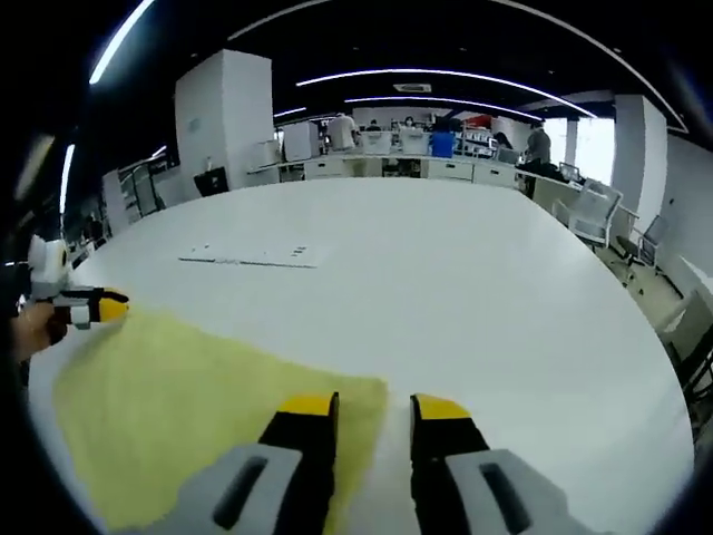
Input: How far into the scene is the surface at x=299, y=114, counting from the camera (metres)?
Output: approximately 4.996 m
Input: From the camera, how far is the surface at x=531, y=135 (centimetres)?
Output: approximately 283.9 cm
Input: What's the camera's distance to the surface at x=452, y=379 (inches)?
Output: approximately 5.4 in
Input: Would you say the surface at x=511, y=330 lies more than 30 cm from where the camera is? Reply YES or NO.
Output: NO
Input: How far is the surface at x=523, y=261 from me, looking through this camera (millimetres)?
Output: approximately 256 mm
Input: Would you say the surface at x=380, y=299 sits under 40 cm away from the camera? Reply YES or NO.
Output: YES
